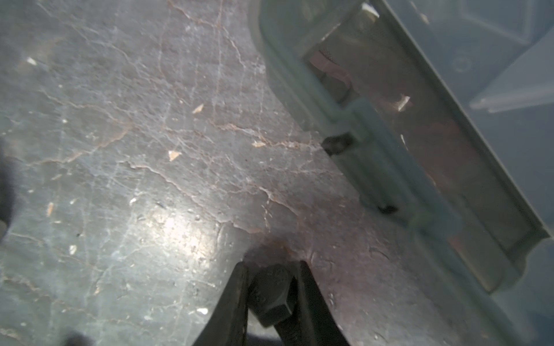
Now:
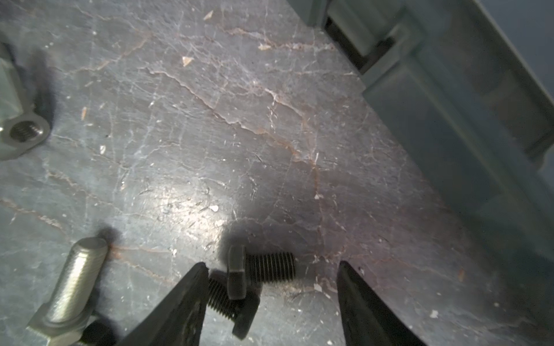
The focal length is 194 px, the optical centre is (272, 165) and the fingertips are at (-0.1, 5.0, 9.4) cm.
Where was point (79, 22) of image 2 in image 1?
[46, 109]
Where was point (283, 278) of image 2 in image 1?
out of view
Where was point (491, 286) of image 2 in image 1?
out of view
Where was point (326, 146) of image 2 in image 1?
[322, 245]
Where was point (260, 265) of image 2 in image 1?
out of view
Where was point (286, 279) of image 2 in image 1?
out of view
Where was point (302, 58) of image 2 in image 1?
[298, 157]
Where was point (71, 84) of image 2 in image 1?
[34, 177]
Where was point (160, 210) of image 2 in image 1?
[142, 314]
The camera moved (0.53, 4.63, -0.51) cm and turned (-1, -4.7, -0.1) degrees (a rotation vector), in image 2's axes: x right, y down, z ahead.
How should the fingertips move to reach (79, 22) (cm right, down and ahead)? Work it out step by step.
Match in image 1: (46, 109)
Lens distortion: small
With the camera's turn undone = (46, 109) rotated by (1, 4.7, 0.1) degrees = (79, 110)
Disparity in y = 110 - 22 = 88 px
Pixels from centre = 110 - 165 = -55 px
Depth = (focal length · move down - pixels from centre · move ahead) / disparity = (194 · 4.63 - (-55) · (-0.51)) / 88 = (898.22 - 28.05) / 88 = 870.17 / 88 = 9.9 cm
Right of the camera ≈ -9.9 cm
Down from the camera ≈ -6.9 cm
Offset = (right, down, depth) - fingertips = (-9.9, -6.9, 9.9) - (-0.1, 5.0, 9.4) = (-9.8, -11.9, 0.5) cm
Is that point where the fingertips would close? no
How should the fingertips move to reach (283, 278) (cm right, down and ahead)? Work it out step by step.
Match in image 1: out of view, so can't triangulate
Depth ≈ 10.0 cm
Right of the camera ≈ 0.6 cm
Down from the camera ≈ 5.4 cm
Offset = (right, down, depth) - fingertips = (0.6, 5.4, 10.0) - (-0.1, 5.0, 9.4) = (0.7, 0.4, 0.6) cm
Is that point where the fingertips would close? yes
